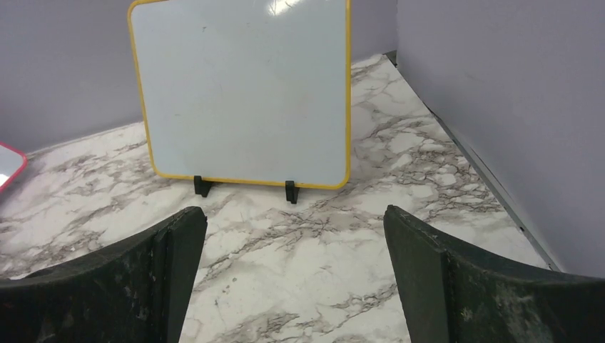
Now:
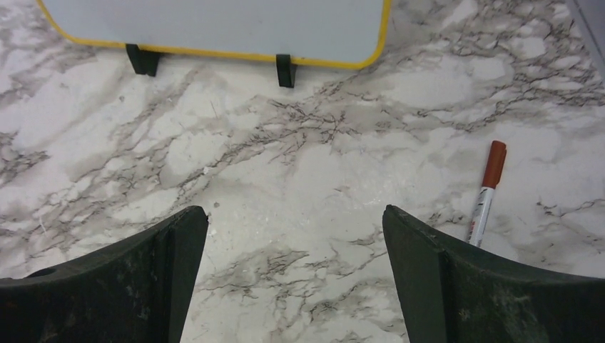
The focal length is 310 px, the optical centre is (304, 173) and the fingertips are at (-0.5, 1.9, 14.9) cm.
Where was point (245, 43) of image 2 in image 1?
[267, 175]
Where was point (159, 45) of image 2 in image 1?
[214, 177]
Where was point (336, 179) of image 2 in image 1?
[322, 260]
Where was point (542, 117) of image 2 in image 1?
[461, 219]
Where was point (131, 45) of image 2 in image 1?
[197, 176]
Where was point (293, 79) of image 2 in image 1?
[296, 197]
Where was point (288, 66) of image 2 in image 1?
[292, 188]
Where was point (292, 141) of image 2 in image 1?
[293, 236]
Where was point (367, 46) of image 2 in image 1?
[340, 174]
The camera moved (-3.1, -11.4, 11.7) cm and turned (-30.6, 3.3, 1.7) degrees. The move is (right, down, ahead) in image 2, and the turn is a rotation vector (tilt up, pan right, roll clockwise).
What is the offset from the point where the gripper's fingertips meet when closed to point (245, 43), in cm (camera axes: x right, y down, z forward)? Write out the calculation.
Match in image 1: (267, 175)
Lens distortion: small
With the camera's turn undone = (267, 175) rotated by (30.6, -3.3, -1.7) degrees = (238, -7)
Shift in y = -7 - 43 = -50 px
Pixels from centre = -7 - 173 = -180 px
Depth = (focal length × move down - pixels from centre × move ahead) / shift = (310 × (-11.4) - (-180) × 11.7) / (-50) = (-3534 - (-2106)) / (-50) = -1428 / (-50) = 28.6 cm
Right of the camera = (x - centre x) × depth / focal length = (245 - 304) × 28.6 / 310 = -5.4 cm
Down from the camera = (y - centre y) × depth / focal length = (43 - 173) × 28.6 / 310 = -12.0 cm
From the fingertips = (right, down, depth) - fingertips = (-5.4, -12.0, 28.6) - (-0.5, 1.9, 14.9) = (-4.9, -13.9, 13.7) cm
Is that point where the fingertips would close? no
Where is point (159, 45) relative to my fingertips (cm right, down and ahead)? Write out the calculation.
Match in image 1: (214, 177)
Lens distortion: small
With the camera's turn undone = (214, 177) rotated by (30.6, -3.3, -1.7) degrees = (176, -3)
Shift in y = -3 - 45 = -48 px
Pixels from centre = -3 - 173 = -176 px
Depth = (focal length × move down - pixels from centre × move ahead) / shift = (310 × (-11.4) - (-176) × 11.7) / (-48) = (-3534 - (-2059.2)) / (-48) = -1474.8 / (-48) = 30.7 cm
Right of the camera ≈ -14.5 cm
Down from the camera ≈ -12.8 cm
From the fingertips = (right, down, depth) - fingertips = (-14.5, -12.8, 30.7) - (-0.5, 1.9, 14.9) = (-14.0, -14.7, 15.8) cm
Is that point where the fingertips would close? no
